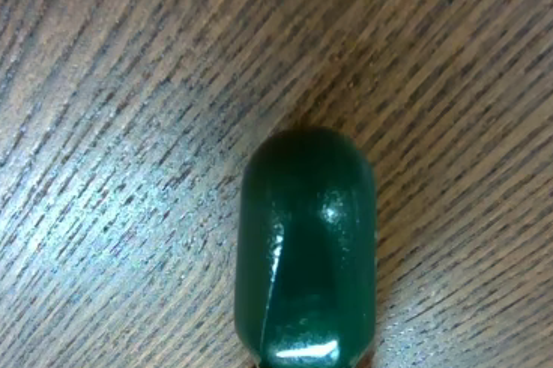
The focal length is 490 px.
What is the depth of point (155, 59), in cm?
6.5
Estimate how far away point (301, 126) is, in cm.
6.8
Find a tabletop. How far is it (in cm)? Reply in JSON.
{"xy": [6, 184], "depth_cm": 7.7}
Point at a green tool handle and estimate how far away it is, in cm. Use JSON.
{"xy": [308, 244], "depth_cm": 5.9}
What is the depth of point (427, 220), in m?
0.075
